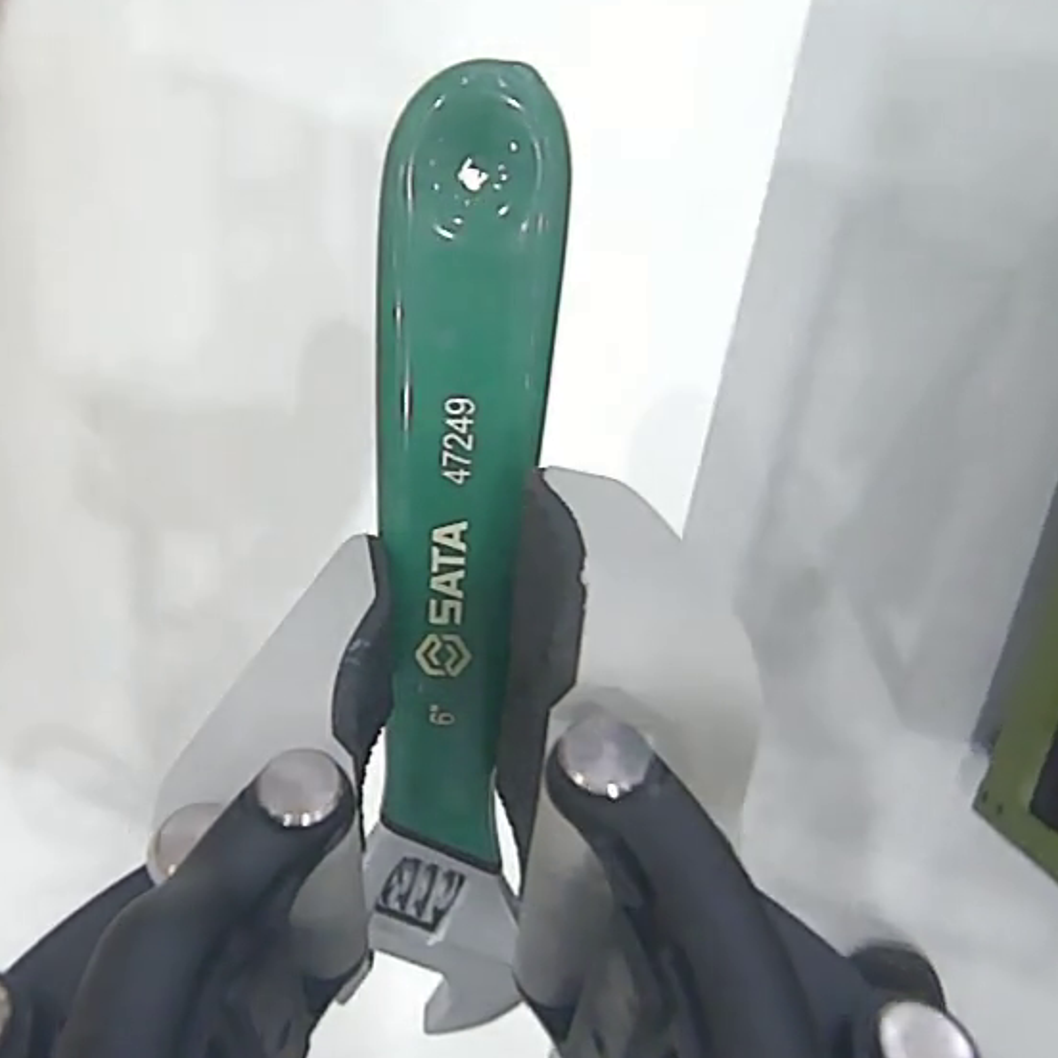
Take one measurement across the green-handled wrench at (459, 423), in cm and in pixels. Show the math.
Real span ~ 12.4 cm
Opposite edges: (425, 964), (483, 61)
Span in pixels = sqrt((483 - 425)**2 + (964 - 61)**2) = 905 px
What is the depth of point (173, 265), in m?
0.274
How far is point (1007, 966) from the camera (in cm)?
87.9
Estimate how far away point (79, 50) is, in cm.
27.0
